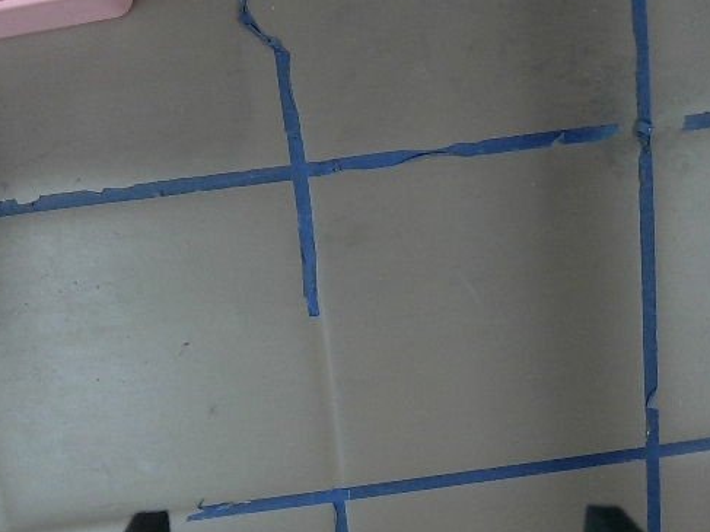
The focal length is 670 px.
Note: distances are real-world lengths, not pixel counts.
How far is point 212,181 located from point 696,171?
33.7 cm

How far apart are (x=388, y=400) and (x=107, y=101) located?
11.19 inches

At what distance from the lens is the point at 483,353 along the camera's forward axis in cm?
49.2

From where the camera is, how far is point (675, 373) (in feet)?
1.665

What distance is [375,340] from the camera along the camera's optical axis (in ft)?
1.587

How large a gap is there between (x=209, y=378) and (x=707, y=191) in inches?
14.86

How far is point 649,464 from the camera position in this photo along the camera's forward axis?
1.703 feet

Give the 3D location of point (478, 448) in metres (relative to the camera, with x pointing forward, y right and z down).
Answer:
(0.505, 0.092, 0.136)

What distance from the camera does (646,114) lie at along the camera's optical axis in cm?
47.2

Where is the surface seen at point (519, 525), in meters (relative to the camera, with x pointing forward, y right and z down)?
(0.518, 0.126, 0.199)

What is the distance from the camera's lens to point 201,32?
1.435 feet

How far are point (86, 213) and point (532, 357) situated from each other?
33.1 centimetres

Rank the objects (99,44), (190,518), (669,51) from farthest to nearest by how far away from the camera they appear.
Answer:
(190,518)
(669,51)
(99,44)

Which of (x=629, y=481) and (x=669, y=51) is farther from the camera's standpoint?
(x=629, y=481)

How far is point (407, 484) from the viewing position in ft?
1.658

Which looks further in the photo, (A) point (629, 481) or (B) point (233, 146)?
(A) point (629, 481)

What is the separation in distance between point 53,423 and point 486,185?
13.81 inches

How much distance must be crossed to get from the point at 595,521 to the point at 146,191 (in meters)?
0.379

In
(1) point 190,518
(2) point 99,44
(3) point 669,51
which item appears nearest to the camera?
(2) point 99,44

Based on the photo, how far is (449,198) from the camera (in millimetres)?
471

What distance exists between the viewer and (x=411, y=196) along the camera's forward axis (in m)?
0.468

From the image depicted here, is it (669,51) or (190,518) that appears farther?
(190,518)

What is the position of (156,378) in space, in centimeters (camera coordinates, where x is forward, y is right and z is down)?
(47.5, -14.1, 8.0)
